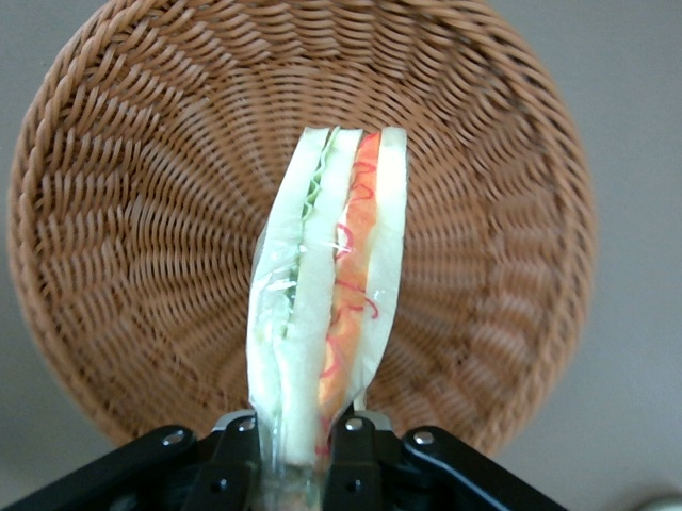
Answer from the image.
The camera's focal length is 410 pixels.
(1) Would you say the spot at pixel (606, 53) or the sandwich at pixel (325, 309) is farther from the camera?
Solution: the spot at pixel (606, 53)
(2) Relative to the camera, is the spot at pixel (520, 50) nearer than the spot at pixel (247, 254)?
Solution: yep
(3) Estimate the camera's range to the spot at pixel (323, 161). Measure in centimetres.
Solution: 15.0 cm
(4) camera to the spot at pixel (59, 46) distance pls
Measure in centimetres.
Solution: 23.9 cm
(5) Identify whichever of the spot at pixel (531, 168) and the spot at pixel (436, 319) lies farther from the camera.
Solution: the spot at pixel (436, 319)
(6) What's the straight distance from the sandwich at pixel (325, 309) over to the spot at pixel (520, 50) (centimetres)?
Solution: 14.4 cm
